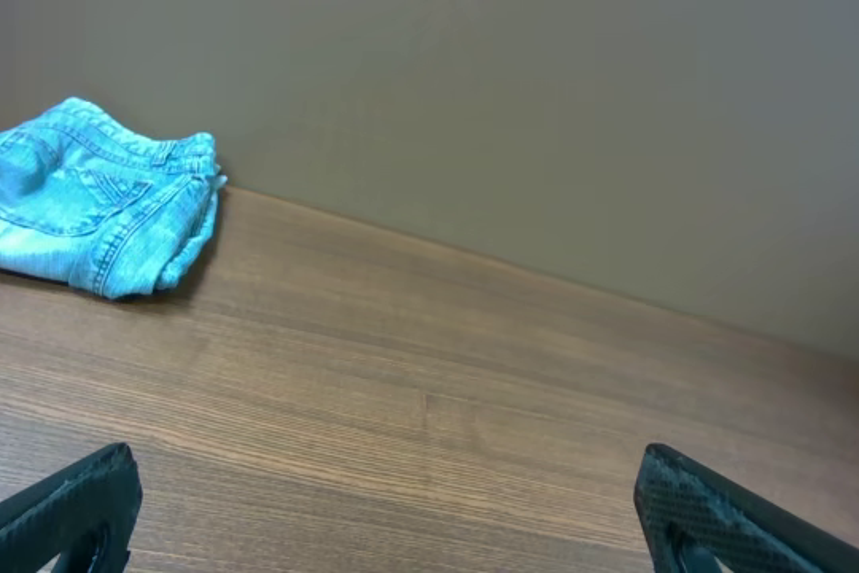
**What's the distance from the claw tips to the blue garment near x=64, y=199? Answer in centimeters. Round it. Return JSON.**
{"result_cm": 44}

